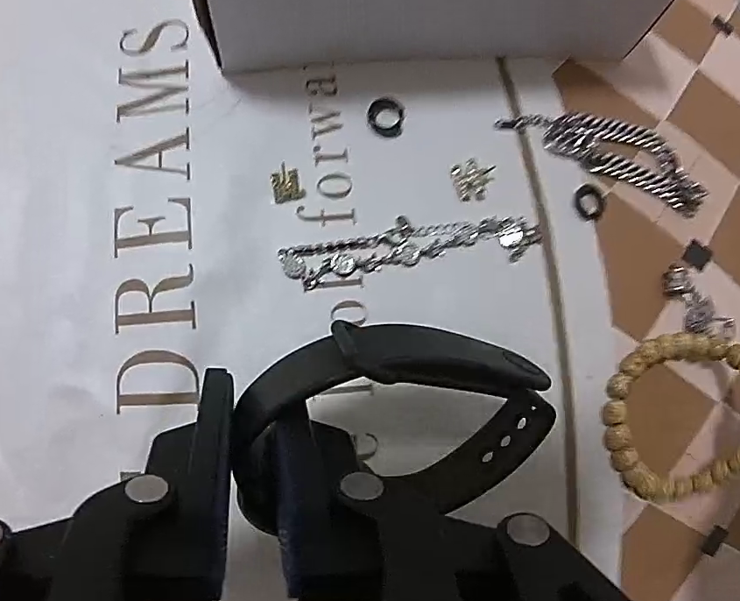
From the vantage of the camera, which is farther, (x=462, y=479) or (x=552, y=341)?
(x=552, y=341)

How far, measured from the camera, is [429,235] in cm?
19.1

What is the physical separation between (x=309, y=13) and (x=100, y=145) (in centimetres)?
9.4

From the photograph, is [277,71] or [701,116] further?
[701,116]

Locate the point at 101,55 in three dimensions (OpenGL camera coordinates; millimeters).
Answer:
(-109, 102, -186)

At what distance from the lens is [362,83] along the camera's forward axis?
19.8 cm

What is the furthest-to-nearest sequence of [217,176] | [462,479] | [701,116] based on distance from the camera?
1. [701,116]
2. [217,176]
3. [462,479]

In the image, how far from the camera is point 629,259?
200 millimetres

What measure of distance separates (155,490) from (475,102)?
183mm

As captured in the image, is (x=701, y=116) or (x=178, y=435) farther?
(x=701, y=116)

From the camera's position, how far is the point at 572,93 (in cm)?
21.0

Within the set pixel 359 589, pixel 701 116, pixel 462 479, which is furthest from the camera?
pixel 701 116

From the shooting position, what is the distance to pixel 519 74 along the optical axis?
0.208 m

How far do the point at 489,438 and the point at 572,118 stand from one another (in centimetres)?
14.5

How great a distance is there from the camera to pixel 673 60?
0.734ft

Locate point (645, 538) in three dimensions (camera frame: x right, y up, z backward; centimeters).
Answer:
(11.8, -9.7, -18.5)

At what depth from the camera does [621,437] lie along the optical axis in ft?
0.610

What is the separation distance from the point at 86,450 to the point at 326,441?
4.43 inches

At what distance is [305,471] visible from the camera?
0.088 metres

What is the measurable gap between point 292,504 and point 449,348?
50 mm

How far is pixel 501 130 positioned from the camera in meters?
0.202

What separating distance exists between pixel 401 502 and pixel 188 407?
0.367 ft

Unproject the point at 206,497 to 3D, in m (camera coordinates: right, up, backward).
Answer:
(-0.025, -0.032, -0.079)
